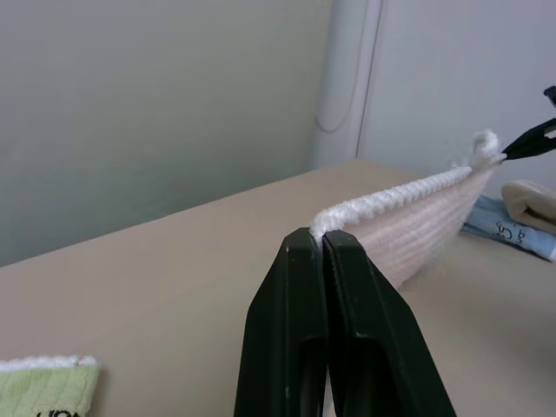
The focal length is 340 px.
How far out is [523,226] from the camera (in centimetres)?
54.0

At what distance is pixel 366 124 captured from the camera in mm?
1064

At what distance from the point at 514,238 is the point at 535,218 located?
45mm

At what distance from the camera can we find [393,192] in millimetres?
132

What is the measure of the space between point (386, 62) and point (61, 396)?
102.4 cm

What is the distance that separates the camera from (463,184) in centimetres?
21.0

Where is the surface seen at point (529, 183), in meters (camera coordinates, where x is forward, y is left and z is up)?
(0.565, -0.420, 0.046)

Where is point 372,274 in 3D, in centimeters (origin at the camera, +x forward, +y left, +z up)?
(7.0, -1.9, -1.3)

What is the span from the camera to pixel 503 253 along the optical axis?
0.518 meters

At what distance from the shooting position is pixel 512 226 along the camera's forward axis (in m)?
0.546

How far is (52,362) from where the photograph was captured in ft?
0.801

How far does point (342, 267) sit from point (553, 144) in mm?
474

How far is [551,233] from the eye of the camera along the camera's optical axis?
0.521 m

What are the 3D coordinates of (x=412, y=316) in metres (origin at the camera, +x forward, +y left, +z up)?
(0.064, -0.025, -0.020)

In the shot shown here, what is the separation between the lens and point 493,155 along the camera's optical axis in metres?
0.227
